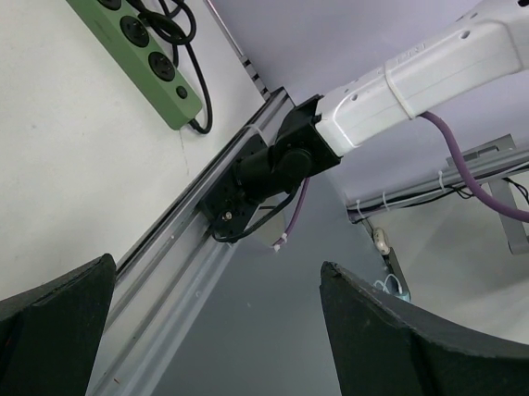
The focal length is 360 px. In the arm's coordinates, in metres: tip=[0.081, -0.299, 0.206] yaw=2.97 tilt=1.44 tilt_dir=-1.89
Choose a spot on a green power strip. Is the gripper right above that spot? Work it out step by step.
Green power strip: at (112, 18)
Spot straight below the gripper: (29, 328)
Offset right in the image ≈ -0.015 m, after correcting for the viewing angle (in raw pixels, the point is right of the landing spot)
Offset up in the image ≈ 0.311 m
Image right, in the arm's axes = (cos(yaw), sin(yaw)) = (cos(2.97), sin(2.97)) = (-0.985, 0.171)
Image up, in the arm's axes = (-sin(yaw), cos(yaw)) = (-0.171, -0.985)
Move = offset right × image right + offset up × image up = -0.015 × (-0.985, 0.171) + 0.311 × (-0.171, -0.985) = (-0.038, -0.309) m
Target = tip + move = (0.081, -0.299) + (-0.038, -0.309) = (0.043, -0.608) m
Distance to move = √((-0.038)² + (-0.309)²) = 0.311 m
Lined up (within 0.02 m)? 0.311 ≥ 0.02, so no
